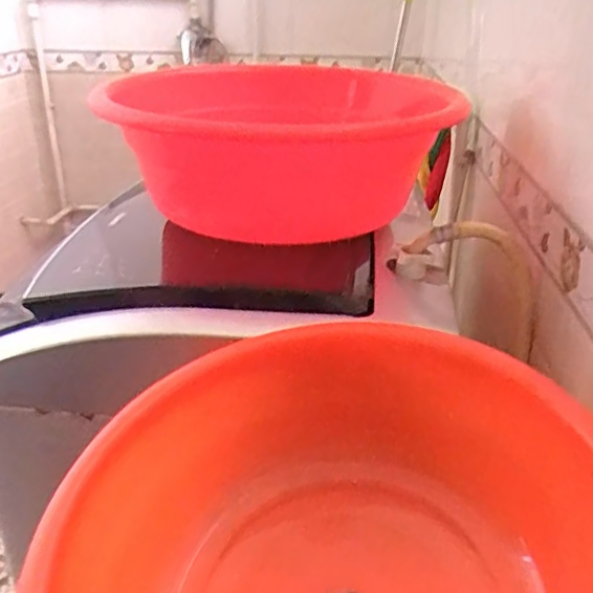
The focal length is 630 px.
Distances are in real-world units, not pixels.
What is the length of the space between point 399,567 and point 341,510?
0.215 ft

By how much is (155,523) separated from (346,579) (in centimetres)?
16.1

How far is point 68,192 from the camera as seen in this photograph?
2190 millimetres

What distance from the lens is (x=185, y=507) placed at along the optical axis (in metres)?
0.53

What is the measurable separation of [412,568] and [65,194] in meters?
2.00

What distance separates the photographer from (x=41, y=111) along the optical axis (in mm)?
2108

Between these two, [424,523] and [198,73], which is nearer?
[424,523]

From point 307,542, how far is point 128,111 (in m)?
0.44

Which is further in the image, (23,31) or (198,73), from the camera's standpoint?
(23,31)

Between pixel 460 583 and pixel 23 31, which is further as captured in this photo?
pixel 23 31

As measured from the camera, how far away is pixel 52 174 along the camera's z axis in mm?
2173

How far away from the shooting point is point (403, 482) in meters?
0.53

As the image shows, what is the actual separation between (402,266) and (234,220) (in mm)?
179

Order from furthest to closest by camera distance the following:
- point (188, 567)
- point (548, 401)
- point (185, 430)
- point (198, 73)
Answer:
point (198, 73) > point (185, 430) > point (188, 567) > point (548, 401)

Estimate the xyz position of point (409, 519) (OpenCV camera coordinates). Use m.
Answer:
(0.092, 0.182, 0.512)

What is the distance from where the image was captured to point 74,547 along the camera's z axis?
0.49 metres

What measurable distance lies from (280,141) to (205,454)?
11.07 inches

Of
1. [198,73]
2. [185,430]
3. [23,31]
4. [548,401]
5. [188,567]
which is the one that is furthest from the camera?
[23,31]

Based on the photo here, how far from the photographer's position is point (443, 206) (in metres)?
1.25

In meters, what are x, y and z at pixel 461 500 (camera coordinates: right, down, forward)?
(0.132, 0.162, 0.500)

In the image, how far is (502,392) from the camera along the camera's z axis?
1.577 ft

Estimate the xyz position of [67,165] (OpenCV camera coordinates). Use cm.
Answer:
(-78.5, -45.1, 215.1)

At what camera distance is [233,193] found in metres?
0.62
